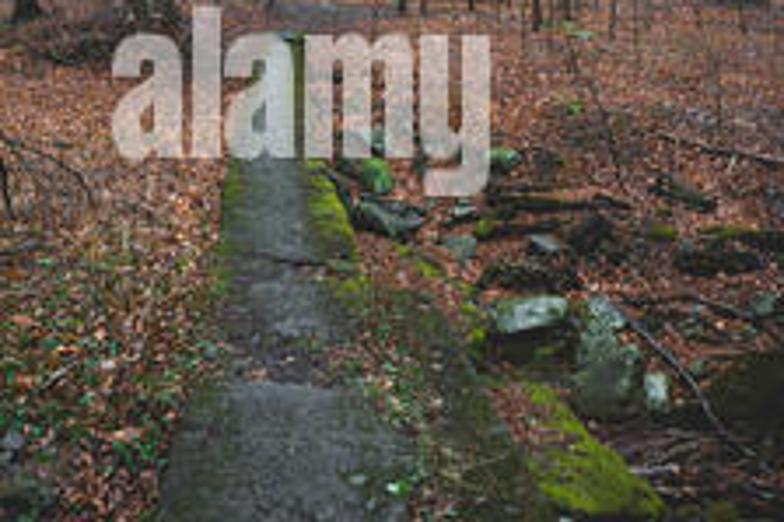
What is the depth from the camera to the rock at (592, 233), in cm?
611.7
